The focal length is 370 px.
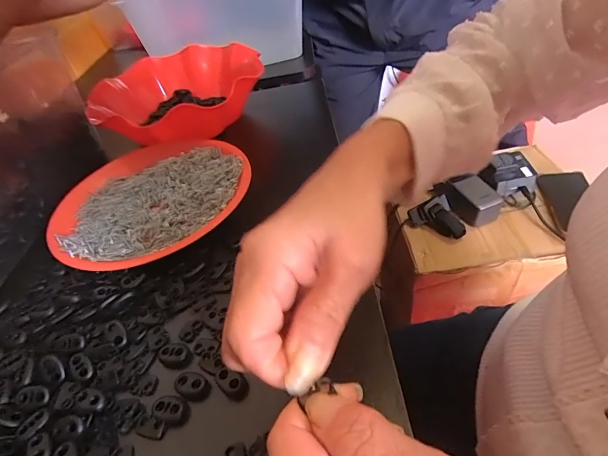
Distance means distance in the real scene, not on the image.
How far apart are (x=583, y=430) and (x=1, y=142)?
0.59 metres

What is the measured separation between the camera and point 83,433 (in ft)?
0.73

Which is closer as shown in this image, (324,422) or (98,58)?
(324,422)

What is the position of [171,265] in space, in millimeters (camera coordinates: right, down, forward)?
(-110, 32, 308)

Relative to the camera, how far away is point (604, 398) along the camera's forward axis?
8.55 inches

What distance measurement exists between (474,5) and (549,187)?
1.175 ft

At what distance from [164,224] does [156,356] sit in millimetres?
135

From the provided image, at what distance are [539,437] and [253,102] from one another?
48.4 centimetres

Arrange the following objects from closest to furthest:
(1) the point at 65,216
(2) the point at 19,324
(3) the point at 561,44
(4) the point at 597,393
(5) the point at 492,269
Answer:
(4) the point at 597,393 < (3) the point at 561,44 < (2) the point at 19,324 < (1) the point at 65,216 < (5) the point at 492,269

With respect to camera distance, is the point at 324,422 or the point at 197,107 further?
the point at 197,107

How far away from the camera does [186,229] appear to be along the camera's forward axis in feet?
1.14

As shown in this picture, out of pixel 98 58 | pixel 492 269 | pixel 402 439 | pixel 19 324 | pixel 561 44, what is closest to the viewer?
pixel 402 439

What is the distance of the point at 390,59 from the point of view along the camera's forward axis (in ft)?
2.45

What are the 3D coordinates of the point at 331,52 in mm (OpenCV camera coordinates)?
(55, -351, 743)

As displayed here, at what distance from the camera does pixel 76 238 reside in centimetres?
34.2

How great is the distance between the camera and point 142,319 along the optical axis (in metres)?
0.28

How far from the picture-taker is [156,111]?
53.9 centimetres

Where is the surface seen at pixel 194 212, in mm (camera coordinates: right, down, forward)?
(-106, -15, 361)

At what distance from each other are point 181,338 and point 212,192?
15.2cm

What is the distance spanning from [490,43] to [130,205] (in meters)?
0.35

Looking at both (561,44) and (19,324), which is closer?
(561,44)

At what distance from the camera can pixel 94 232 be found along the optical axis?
35.5cm

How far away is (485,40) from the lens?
27.8 centimetres
